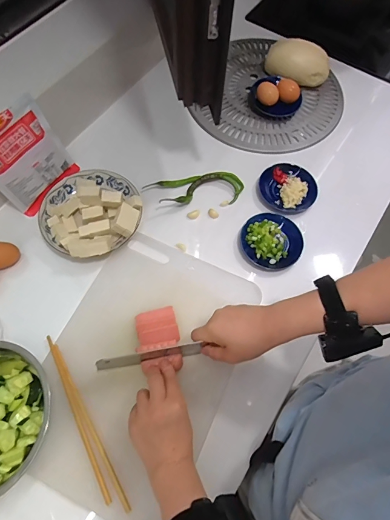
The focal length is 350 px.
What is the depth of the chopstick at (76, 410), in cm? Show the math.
Endpoints: (49, 336), (108, 504)
Real size ≈ 25.7 cm
Size in pixels = sqrt((108 - 49)^2 + (504 - 336)^2) = 178 px
Distance = focal length * real size / size in pixels = 350 * 25.7 / 178 = 50.5 cm
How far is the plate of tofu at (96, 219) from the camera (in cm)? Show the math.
Endpoints: (38, 213), (142, 212)
Real size ≈ 18.5 cm
Size in pixels = sqrt((142 - 38)^2 + (213 - 212)^2) = 104 px
Distance = focal length * real size / size in pixels = 350 * 18.5 / 104 = 62.3 cm
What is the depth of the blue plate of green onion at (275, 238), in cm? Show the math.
Endpoints: (239, 242), (303, 242)
Real size ≈ 11.4 cm
Size in pixels = 303 - 239 = 64 px
Distance = focal length * real size / size in pixels = 350 * 11.4 / 64 = 62.3 cm
